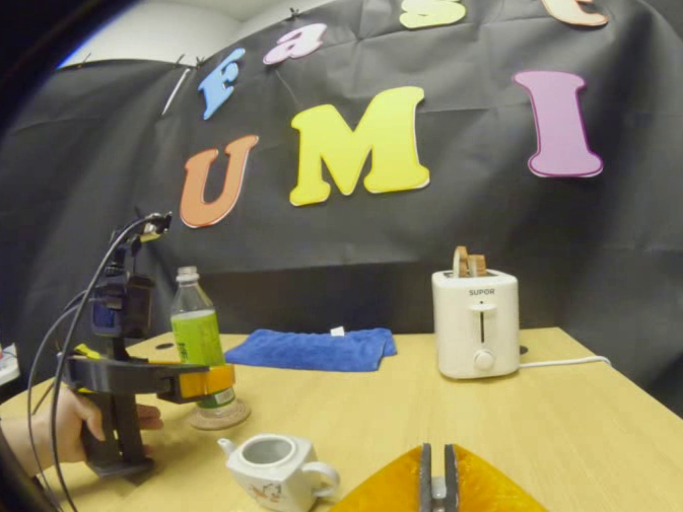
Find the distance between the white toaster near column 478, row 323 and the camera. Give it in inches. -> 17.0 in.
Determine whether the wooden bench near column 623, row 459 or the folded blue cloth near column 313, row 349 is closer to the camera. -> The wooden bench.
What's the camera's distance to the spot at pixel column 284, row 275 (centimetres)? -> 90.0 cm.
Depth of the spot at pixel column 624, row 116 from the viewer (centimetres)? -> 48.9 cm.
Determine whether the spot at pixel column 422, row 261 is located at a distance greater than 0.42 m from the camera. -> Yes.
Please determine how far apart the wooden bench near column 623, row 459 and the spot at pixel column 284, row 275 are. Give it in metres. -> 0.852 m.
